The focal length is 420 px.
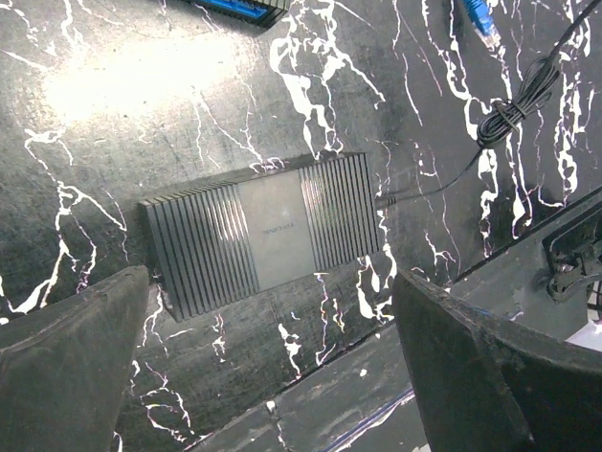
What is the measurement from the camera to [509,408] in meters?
0.079

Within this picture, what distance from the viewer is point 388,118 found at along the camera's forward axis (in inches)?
11.81

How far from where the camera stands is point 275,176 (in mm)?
247

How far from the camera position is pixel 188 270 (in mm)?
227

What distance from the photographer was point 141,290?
14.0 cm

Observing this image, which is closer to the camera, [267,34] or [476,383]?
[476,383]

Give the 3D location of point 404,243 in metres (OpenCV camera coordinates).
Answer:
(0.078, 0.014, 0.321)

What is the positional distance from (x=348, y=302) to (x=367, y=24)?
19.3cm

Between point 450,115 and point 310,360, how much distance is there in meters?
0.214

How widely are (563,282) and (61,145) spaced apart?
0.443 metres

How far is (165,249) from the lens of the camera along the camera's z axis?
221mm

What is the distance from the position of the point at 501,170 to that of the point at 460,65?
0.097m

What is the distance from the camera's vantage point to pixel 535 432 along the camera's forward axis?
0.071 metres

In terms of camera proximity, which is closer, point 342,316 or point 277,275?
point 277,275

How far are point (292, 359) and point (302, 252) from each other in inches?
3.15

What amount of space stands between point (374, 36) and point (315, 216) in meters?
0.133

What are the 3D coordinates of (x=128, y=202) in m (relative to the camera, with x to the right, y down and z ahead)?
(-0.095, -0.013, 0.223)

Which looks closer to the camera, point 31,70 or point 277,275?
point 31,70

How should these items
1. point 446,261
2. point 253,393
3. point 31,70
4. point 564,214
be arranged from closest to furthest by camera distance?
point 31,70 → point 253,393 → point 446,261 → point 564,214

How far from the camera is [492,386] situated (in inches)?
3.31

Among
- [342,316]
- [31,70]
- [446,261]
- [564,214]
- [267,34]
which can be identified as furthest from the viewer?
[564,214]

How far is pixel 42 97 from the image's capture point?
0.198 meters

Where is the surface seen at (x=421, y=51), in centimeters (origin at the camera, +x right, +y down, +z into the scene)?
(8.8, -12.8, 30.8)
